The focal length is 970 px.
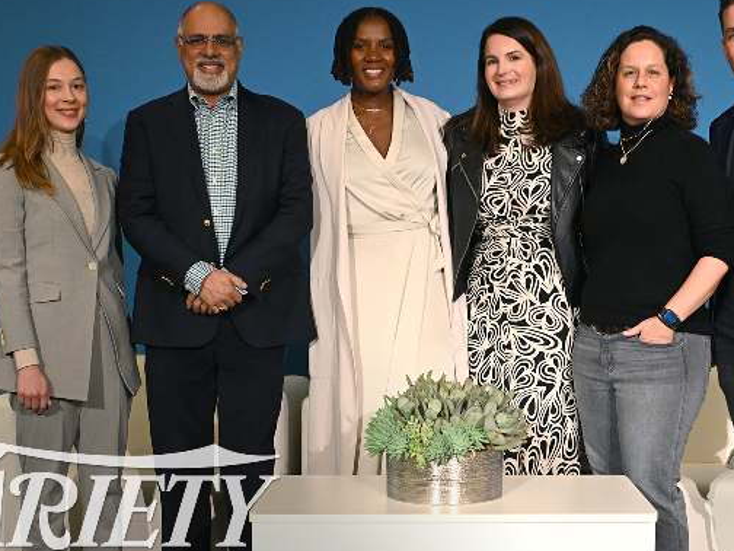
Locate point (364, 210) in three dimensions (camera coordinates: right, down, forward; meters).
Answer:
(-0.01, -0.21, 3.16)

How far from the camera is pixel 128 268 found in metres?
4.38

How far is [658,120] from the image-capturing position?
2.65 metres

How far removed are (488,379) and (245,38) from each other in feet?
6.89

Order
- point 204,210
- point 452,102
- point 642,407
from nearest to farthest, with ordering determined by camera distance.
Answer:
point 642,407 → point 204,210 → point 452,102

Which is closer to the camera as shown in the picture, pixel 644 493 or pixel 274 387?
pixel 644 493

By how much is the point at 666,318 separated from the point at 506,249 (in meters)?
0.58

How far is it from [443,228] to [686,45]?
181 centimetres

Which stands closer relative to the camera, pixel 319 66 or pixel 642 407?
pixel 642 407

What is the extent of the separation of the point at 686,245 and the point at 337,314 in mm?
1151

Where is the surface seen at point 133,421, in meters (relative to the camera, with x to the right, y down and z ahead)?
(-0.93, 0.59, 3.98)

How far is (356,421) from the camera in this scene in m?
3.16

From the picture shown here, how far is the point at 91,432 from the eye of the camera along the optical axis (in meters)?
3.14

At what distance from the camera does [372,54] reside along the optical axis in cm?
313

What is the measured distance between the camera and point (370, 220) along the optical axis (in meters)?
3.16

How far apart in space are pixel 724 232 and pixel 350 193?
1.20 metres

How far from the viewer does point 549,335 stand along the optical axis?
285cm

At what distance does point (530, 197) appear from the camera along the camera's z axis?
2880mm

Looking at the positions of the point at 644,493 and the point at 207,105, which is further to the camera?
the point at 207,105

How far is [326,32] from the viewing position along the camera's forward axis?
4.24 metres

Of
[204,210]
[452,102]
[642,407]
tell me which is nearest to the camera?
[642,407]

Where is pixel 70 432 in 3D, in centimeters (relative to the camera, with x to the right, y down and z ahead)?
(-92, 49, 311)

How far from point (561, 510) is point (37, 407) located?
1.67 m
